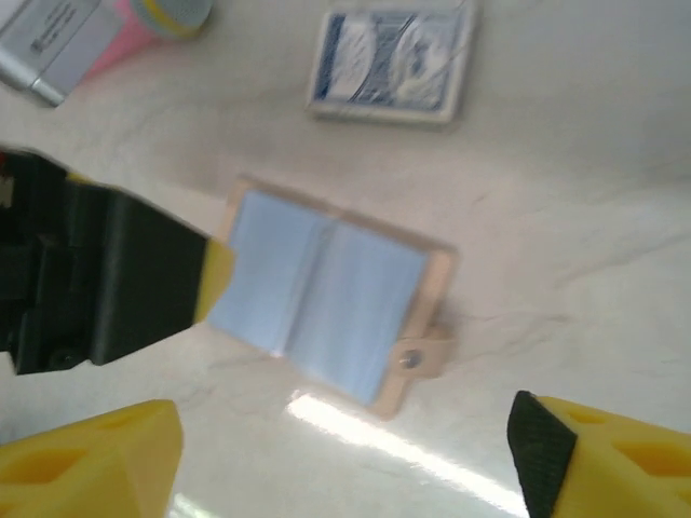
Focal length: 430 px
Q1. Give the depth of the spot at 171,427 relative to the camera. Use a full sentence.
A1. The camera is separated from the spot at 171,427 by 3.5 inches.

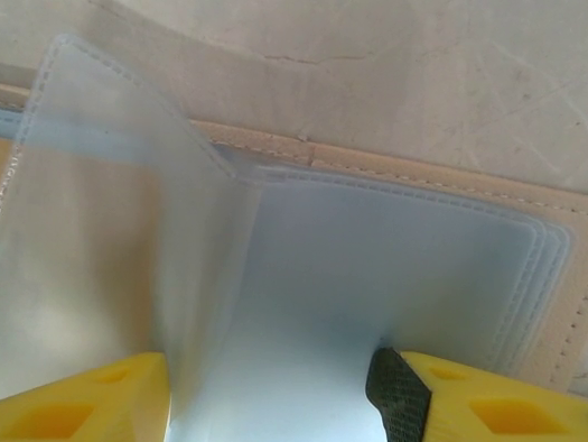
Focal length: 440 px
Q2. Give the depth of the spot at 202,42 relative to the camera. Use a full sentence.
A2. The camera is separated from the spot at 202,42 by 3.0 inches.

